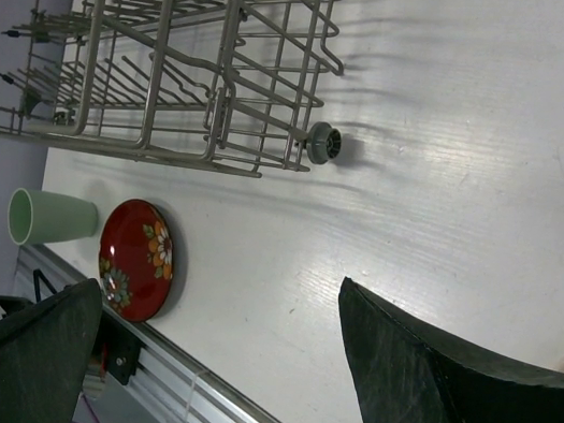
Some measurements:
(1) Find the distance between the red floral-patterned bowl and the camera. I need it in millimeters.
Solution: 561
(2) Find the distance between the pale green cup and the camera. I need it in millimeters.
Solution: 558
(3) What gripper opening do I need for the pale green cup (millimeters)?
Solution: 67
(4) From the image, estimate how long the pale green cup really is. I need it in millimeters.
Solution: 120
